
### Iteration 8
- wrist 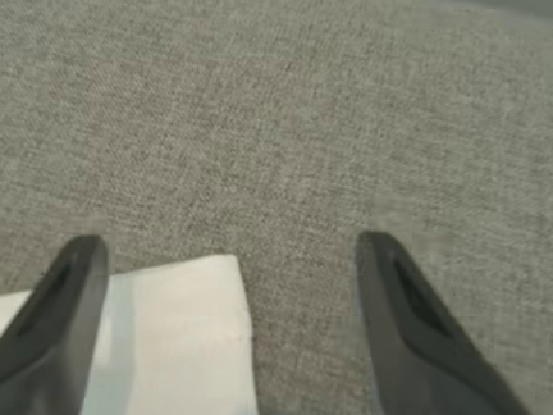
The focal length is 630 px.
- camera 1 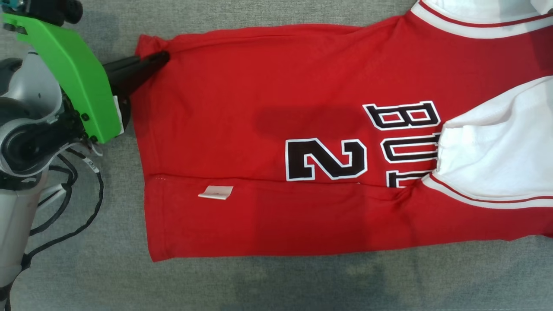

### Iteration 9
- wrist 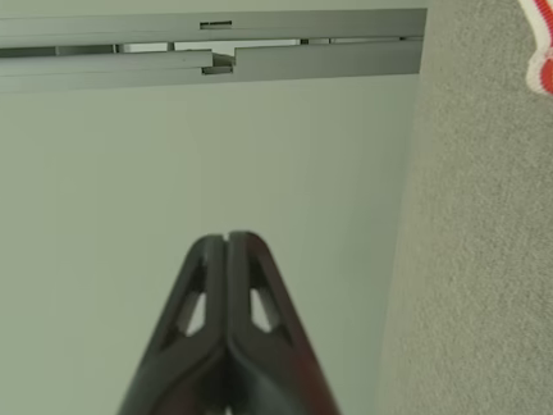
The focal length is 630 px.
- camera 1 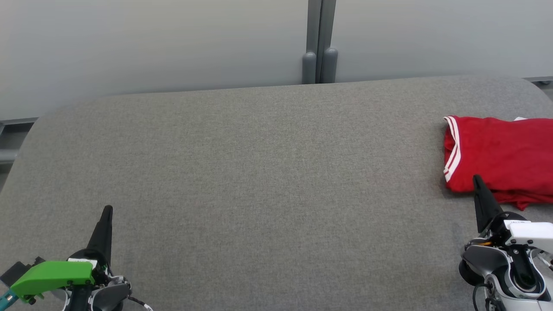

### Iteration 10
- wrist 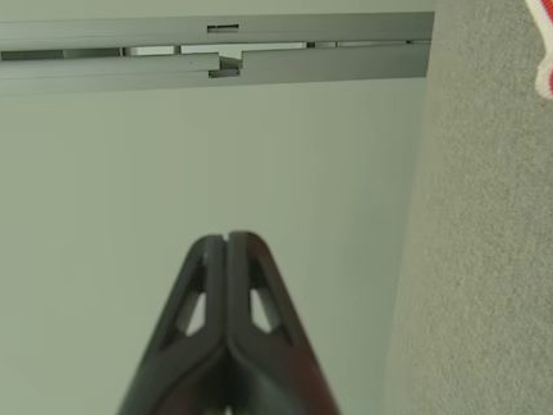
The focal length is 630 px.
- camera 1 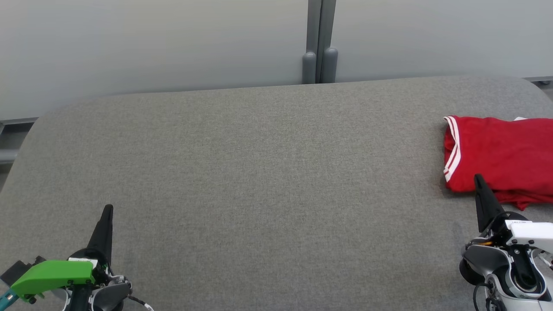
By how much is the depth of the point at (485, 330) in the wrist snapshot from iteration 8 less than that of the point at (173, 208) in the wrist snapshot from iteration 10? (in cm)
43.6 centimeters
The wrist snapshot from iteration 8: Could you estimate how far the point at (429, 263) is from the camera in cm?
about 11.9 centimeters
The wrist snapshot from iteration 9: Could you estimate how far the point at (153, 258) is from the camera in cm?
about 57.4 centimeters
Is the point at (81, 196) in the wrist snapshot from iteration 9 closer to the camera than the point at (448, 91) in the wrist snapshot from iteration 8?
no
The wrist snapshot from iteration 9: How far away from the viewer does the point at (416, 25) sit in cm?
about 50.9 centimeters
